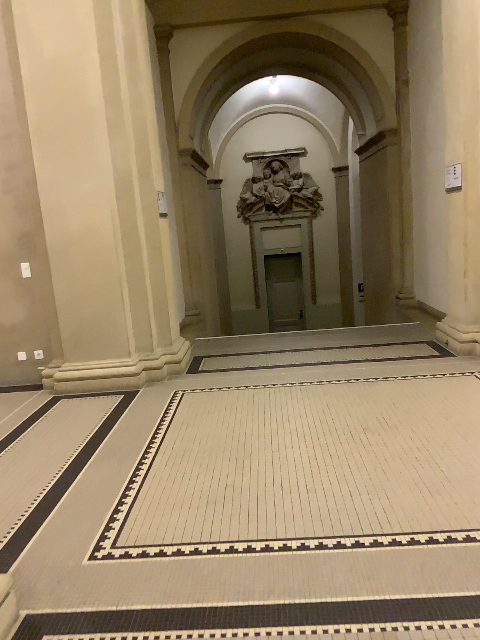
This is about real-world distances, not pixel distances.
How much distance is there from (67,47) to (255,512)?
4.09m

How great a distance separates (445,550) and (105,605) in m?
1.42

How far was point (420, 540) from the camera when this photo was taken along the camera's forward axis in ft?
7.68

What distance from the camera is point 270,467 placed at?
124 inches

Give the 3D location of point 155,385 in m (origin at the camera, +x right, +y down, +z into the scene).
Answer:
(-0.78, 0.67, 4.95)

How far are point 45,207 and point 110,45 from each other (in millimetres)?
1586

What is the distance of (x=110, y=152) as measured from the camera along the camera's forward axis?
15.8 feet

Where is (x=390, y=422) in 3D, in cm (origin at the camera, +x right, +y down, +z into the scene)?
(104, 75, 366)

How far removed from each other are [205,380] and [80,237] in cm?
173

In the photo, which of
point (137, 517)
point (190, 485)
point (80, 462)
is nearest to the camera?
point (137, 517)

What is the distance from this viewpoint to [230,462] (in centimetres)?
326

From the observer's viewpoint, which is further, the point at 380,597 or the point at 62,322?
the point at 62,322

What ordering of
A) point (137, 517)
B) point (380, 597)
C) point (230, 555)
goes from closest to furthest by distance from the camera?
1. point (380, 597)
2. point (230, 555)
3. point (137, 517)

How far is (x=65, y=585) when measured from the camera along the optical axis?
222cm

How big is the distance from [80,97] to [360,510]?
157 inches

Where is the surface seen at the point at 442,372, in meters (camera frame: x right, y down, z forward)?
(1.77, 0.52, 4.62)

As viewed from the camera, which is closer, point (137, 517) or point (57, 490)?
point (137, 517)

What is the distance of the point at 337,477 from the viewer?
296 centimetres

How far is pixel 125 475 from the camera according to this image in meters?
3.19

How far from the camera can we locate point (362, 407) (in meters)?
4.00

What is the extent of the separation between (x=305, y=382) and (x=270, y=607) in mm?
2789

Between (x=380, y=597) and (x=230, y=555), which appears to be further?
(x=230, y=555)

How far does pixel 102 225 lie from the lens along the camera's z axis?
15.8ft
